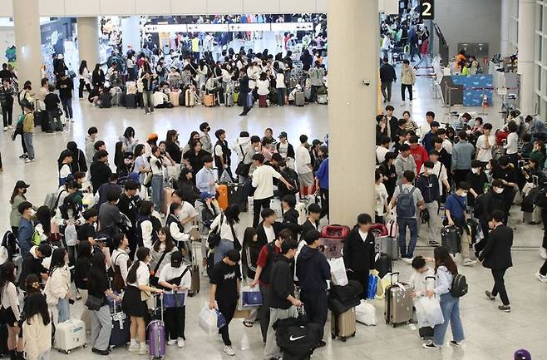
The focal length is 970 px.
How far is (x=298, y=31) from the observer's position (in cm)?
4022

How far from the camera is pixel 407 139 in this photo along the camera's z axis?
1747cm

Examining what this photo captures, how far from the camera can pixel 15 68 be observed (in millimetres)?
34562

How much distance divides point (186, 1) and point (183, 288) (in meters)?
21.4

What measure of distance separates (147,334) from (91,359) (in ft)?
2.37

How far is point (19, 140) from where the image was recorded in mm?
24875

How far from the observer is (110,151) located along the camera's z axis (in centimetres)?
2327

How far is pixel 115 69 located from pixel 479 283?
2043 cm

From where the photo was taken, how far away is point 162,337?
11.3 m

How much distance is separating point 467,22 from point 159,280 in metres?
30.4

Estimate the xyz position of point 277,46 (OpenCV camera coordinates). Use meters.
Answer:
(0.15, -5.49, 40.03)

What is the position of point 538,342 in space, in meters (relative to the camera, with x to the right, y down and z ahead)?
(3.17, 1.95, 11.62)

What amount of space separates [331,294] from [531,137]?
850 cm

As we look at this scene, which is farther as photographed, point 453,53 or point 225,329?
point 453,53

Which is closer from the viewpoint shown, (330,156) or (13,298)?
(13,298)

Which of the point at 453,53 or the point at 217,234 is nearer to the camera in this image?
the point at 217,234

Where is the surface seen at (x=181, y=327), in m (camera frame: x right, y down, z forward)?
(-1.11, 1.79, 11.75)

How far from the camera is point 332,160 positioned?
14.6 m

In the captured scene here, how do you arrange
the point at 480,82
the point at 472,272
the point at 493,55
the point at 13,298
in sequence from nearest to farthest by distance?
1. the point at 13,298
2. the point at 472,272
3. the point at 480,82
4. the point at 493,55

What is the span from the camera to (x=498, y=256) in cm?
1227

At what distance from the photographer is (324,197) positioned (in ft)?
53.0

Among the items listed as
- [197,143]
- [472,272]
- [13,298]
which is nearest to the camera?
[13,298]

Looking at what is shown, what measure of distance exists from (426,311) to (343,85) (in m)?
4.34
